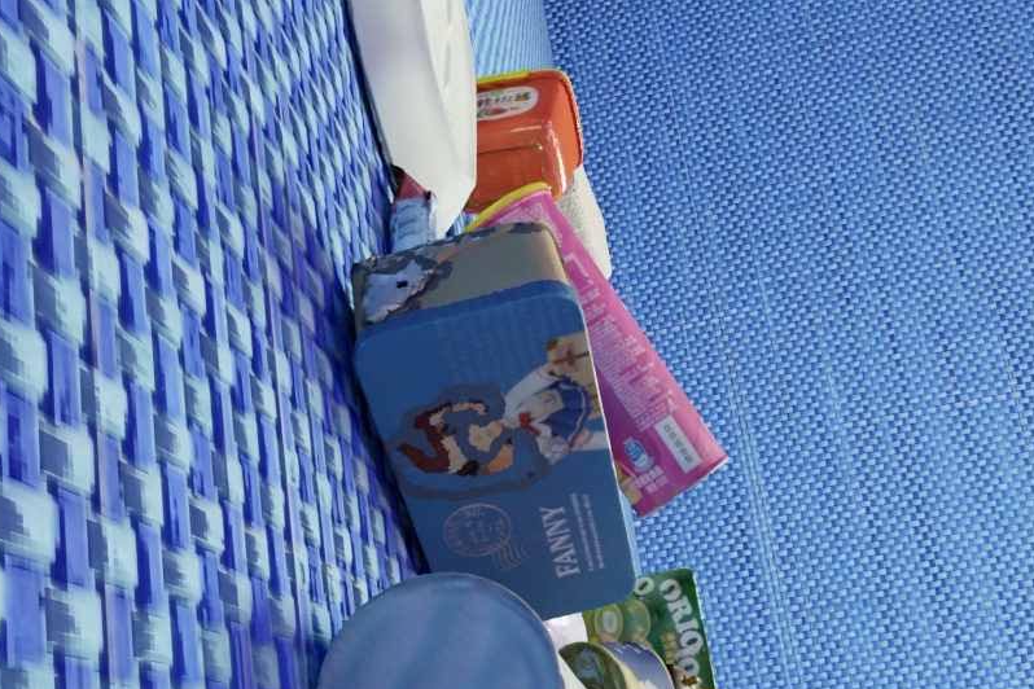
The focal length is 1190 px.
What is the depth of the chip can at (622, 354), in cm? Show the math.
Edges: (495, 202), (688, 490)
Physical size across the line of sight ≈ 21.8 cm
Apparent size = √((688 − 495)² + (490 − 202)²) = 347 px
Distance from the camera = focal length × physical size / apparent size = 1190 × 21.8 / 347 = 74.8 cm
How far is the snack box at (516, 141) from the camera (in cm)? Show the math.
Edges: (479, 79), (479, 212)
Physical size across the line of sight ≈ 8.9 cm
Apparent size = 212 − 79 = 133 px
Distance from the camera = focal length × physical size / apparent size = 1190 × 8.9 / 133 = 79.6 cm
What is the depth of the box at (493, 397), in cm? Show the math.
Edges: (450, 237), (546, 618)
Physical size across the line of sight ≈ 16.2 cm
Apparent size = √((546 − 450)² + (618 − 237)²) = 393 px
Distance from the camera = focal length × physical size / apparent size = 1190 × 16.2 / 393 = 49.1 cm
